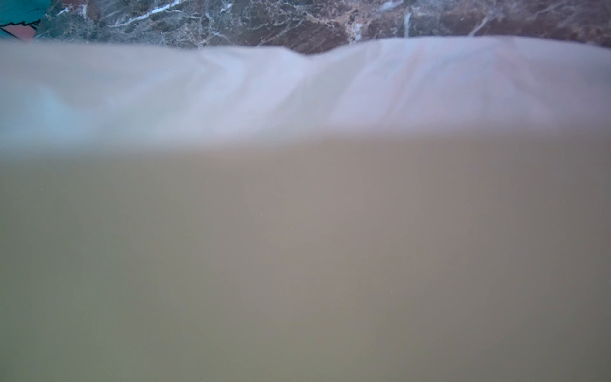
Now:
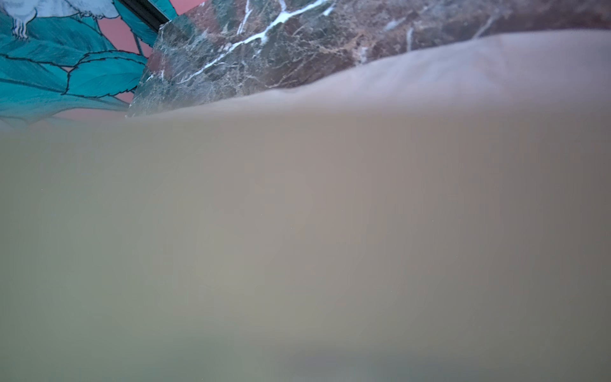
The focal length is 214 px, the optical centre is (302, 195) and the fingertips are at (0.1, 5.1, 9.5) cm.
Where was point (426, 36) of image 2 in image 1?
[424, 24]
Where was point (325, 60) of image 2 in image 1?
[313, 30]
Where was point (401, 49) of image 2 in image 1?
[398, 33]
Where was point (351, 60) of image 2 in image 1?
[344, 36]
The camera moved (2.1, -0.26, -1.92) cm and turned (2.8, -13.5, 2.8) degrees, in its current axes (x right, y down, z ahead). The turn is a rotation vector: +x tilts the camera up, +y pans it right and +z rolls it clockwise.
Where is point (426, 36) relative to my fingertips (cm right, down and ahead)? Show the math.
In image 1: (424, 24)
Lens distortion: small
With the camera's turn undone = (424, 24) rotated by (-2.8, 13.5, -2.8) degrees = (485, 4)
Parallax in x = 485 - 426 = 59 px
Pixels from centre = 485 - 302 = 183 px
Depth = (focal length * move right - pixels from centre * move ahead) / parallax = (214 * 2.1 - 183 * (-1.92)) / 59 = (449.4 - (-351.36)) / 59 = 800.76 / 59 = 13.6 cm
Right of the camera: about 7.9 cm
Down from the camera: about -9.5 cm
From the fingertips = (right, down, depth) - fingertips = (7.9, -9.5, 13.6) - (0.1, 5.1, 9.5) = (7.8, -14.6, 4.1) cm
Between the fingers? no
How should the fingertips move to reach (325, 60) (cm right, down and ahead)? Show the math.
In image 1: (313, 30)
Lens distortion: small
With the camera's turn undone = (313, 30) rotated by (-2.8, 13.5, -2.8) degrees = (356, 39)
Parallax in x = 356 - 325 = 31 px
Pixels from centre = 356 - 302 = 54 px
Depth = (focal length * move right - pixels from centre * move ahead) / parallax = (214 * 2.1 - 54 * (-1.92)) / 31 = (449.4 - (-103.68)) / 31 = 553.08 / 31 = 17.8 cm
Right of the camera: about 1.9 cm
Down from the camera: about -10.5 cm
From the fingertips = (right, down, depth) - fingertips = (1.9, -10.5, 17.8) - (0.1, 5.1, 9.5) = (1.8, -15.6, 8.3) cm
Between the fingers? no
